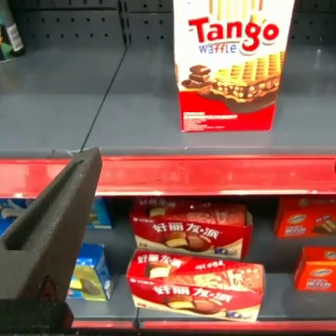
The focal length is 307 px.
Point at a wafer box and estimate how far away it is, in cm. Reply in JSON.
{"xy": [231, 61], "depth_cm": 28.4}
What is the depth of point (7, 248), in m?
0.075
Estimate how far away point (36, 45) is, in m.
0.517
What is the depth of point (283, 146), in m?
0.316
